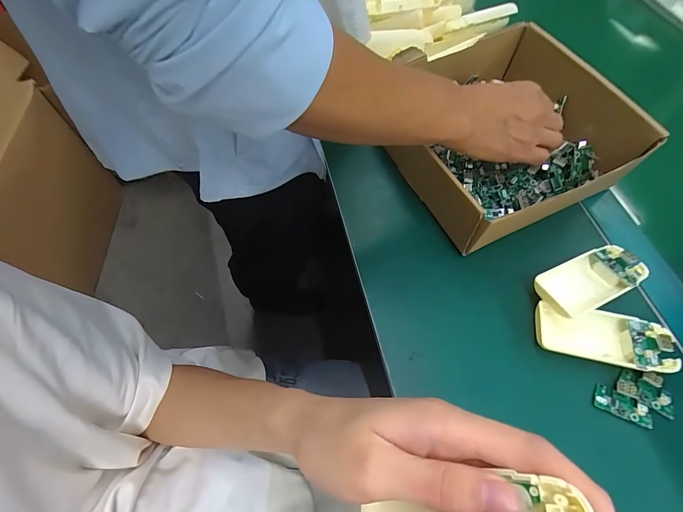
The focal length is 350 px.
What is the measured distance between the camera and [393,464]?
146mm

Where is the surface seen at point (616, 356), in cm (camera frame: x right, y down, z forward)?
(22.1, 8.1, 27.7)

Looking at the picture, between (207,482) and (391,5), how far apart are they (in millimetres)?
559

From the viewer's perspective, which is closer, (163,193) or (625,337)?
(625,337)

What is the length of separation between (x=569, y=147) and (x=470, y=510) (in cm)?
37.4

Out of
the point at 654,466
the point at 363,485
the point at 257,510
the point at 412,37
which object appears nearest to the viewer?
the point at 363,485

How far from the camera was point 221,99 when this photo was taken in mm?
180

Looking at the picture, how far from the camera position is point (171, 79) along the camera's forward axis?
160 mm

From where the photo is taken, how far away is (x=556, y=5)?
895mm

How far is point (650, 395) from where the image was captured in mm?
276

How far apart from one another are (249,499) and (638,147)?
505 mm

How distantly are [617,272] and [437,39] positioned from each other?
34.9 centimetres

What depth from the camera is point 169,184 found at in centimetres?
124.3

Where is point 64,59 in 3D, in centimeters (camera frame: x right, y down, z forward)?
(-22.1, -15.7, 27.6)

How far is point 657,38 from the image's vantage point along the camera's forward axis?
33.77 inches

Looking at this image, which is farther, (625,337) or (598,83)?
(598,83)

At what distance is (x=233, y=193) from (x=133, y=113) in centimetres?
11.1

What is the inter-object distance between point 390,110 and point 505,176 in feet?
0.668

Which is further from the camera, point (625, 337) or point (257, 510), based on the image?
point (257, 510)

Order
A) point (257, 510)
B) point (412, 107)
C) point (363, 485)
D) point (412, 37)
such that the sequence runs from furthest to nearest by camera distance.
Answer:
point (412, 37), point (257, 510), point (412, 107), point (363, 485)

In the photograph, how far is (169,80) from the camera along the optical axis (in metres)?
0.160

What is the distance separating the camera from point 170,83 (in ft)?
0.531

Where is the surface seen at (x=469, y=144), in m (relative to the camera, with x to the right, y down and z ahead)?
(0.109, -0.096, 0.296)
